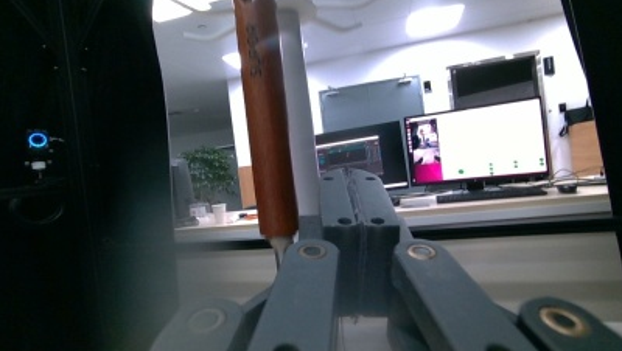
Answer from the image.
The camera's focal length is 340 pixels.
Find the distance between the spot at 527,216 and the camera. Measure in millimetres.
1244 millimetres

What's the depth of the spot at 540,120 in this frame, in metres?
1.446 metres

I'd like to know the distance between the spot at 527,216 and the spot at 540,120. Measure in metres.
0.482 metres

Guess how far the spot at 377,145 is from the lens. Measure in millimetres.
1756 millimetres

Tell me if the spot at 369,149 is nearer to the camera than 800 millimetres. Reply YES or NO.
NO

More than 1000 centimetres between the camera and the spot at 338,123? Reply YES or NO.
NO

